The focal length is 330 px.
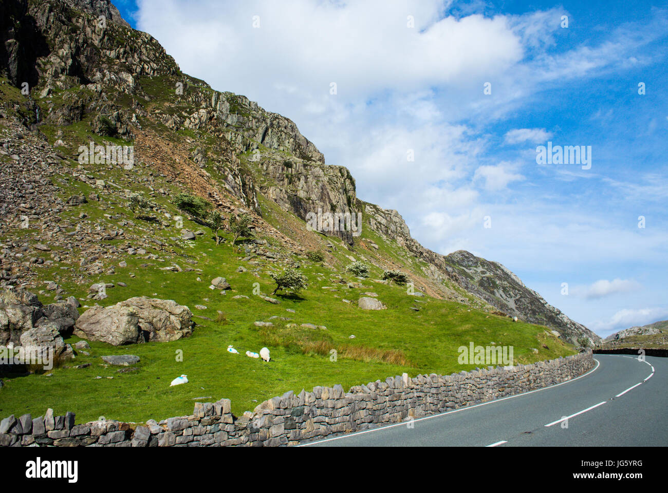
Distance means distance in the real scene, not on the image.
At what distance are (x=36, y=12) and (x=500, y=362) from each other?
360ft

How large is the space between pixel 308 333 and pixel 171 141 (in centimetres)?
6533

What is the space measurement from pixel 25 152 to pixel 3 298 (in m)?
40.3

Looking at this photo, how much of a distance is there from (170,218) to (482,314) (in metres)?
51.6

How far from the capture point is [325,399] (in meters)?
15.3

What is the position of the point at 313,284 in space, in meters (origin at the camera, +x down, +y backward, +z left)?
(6.50, -56.34, 3.53)

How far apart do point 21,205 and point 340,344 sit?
136ft

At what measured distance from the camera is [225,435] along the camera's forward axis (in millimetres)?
12180

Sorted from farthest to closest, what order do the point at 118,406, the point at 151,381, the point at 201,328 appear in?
the point at 201,328 > the point at 151,381 > the point at 118,406

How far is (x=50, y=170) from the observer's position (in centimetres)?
4788

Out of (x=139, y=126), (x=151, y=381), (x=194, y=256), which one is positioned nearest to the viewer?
(x=151, y=381)

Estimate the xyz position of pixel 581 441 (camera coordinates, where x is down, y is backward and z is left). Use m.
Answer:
(7.38, -12.52, -9.33)

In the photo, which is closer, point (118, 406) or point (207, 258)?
point (118, 406)

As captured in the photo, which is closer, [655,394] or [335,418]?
[335,418]

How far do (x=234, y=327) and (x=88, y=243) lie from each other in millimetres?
22513

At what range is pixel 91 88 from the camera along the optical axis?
71500 millimetres

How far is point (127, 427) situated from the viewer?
1055 centimetres

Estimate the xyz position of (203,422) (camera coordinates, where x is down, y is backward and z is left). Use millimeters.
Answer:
(6310, -11859, 4657)

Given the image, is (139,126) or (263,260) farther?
(139,126)

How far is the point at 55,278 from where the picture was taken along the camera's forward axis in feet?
105

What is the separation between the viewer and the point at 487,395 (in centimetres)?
2481

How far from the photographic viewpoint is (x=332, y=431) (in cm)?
1533

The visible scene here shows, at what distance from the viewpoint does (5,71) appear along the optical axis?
2344 inches
